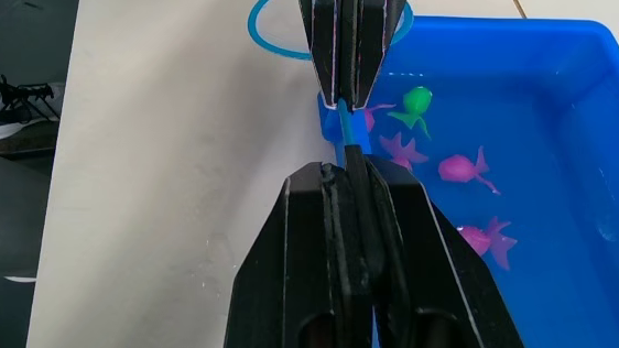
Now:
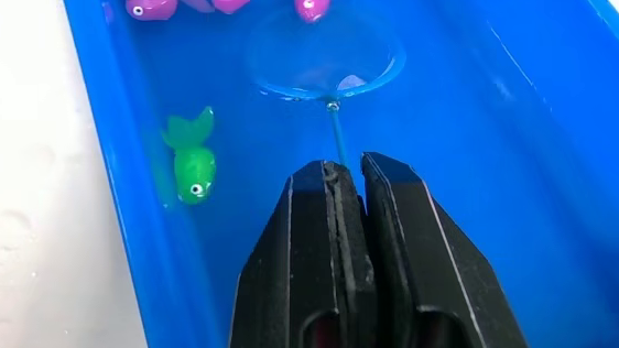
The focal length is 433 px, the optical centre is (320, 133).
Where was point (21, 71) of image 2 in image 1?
hidden
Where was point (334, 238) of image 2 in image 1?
on the gripper
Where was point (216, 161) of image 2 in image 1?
hidden
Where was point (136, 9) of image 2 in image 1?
hidden
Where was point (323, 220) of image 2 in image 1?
on the gripper
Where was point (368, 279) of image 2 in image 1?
on the gripper
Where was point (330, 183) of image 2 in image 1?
on the gripper
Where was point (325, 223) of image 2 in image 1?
on the gripper
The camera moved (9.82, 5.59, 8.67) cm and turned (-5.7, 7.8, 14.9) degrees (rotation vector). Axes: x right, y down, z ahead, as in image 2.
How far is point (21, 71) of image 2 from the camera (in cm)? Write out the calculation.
Match in image 1: hidden, so can't triangulate
Depth ≈ 19.2 cm
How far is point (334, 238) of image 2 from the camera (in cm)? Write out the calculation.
Match in image 1: it moves with the camera, so can't triangulate
Depth ≈ 6.4 cm
